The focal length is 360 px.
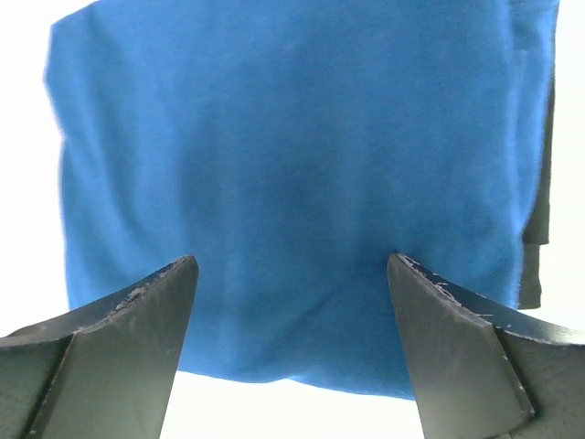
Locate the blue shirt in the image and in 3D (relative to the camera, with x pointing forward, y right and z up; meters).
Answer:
[292, 136], at (0.166, -0.001, 0.040)

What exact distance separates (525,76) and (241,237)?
142mm

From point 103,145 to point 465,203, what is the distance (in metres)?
0.182

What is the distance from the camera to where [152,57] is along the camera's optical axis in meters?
0.184

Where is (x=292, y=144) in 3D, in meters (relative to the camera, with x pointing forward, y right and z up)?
(0.166, -0.002, 0.036)

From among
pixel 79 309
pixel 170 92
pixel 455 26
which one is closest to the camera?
pixel 79 309

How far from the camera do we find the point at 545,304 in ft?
0.698

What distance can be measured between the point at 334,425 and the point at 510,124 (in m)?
0.226

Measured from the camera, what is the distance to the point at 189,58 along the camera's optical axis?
0.581ft

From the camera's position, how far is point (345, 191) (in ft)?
0.527

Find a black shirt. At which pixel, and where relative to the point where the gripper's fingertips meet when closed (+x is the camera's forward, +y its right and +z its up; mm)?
[542,202], offset (35, 131, 28)

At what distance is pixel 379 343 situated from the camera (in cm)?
15.8

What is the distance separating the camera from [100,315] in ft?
0.278

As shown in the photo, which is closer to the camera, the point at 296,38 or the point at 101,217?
the point at 296,38

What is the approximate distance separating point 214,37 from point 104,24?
0.227 ft

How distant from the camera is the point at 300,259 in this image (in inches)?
6.58

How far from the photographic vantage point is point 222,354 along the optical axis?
0.176m

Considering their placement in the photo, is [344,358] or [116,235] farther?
[116,235]

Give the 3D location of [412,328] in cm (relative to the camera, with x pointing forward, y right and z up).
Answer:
(12.0, 3.9, -3.6)
